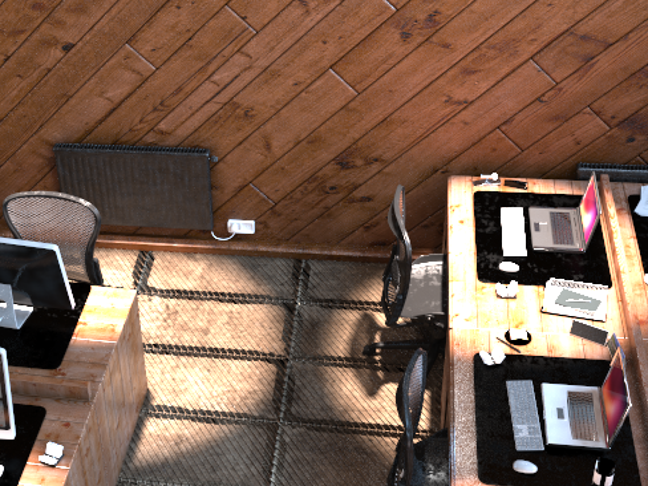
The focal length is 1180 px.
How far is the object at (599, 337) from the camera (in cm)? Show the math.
Edge pixels: (572, 321), (624, 360)
Real size ~ 31.8 cm
Apparent size = sqrt((624 - 572)**2 + (360 - 321)**2) = 65 px
Distance = focal length * real size / apparent size = 1180 * 31.8 / 65 = 577.3 cm
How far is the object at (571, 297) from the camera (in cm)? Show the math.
Edge pixels: (543, 295), (607, 304)
Real size ~ 33.1 cm
Apparent size = sqrt((607 - 543)**2 + (304 - 295)**2) = 65 px
Distance = focal length * real size / apparent size = 1180 * 33.1 / 65 = 600.9 cm
